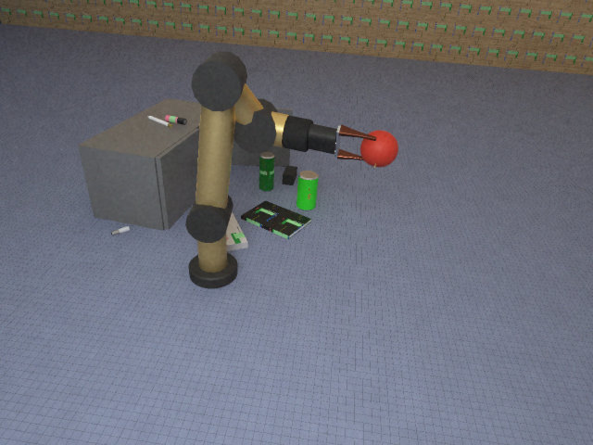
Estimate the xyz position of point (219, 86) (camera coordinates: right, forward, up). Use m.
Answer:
(-0.147, 0.800, 0.259)

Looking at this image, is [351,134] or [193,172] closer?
[351,134]

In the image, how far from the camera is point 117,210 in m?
1.269

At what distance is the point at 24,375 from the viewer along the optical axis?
0.816 metres

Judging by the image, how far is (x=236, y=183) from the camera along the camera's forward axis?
1560 millimetres

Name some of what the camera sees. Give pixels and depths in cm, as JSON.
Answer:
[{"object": "book", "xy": [276, 219], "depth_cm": 133.7}, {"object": "can", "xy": [307, 190], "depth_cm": 137.2}, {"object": "block", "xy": [289, 175], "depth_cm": 155.0}]

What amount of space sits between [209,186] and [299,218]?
47.0 cm

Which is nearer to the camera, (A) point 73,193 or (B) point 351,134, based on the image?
(B) point 351,134

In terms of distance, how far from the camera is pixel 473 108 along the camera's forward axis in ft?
8.596

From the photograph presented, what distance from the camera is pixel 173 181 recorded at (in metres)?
1.243

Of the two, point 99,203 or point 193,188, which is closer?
point 99,203

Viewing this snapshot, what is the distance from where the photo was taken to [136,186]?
120.5 centimetres

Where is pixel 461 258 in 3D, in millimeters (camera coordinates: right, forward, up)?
(487, 1237, -105)

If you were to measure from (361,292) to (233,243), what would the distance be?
0.383 metres

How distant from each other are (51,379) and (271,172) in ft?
2.973

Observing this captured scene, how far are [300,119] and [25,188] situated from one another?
106.9cm

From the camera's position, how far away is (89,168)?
1212 millimetres

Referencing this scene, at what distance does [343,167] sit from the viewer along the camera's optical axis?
1.738 m
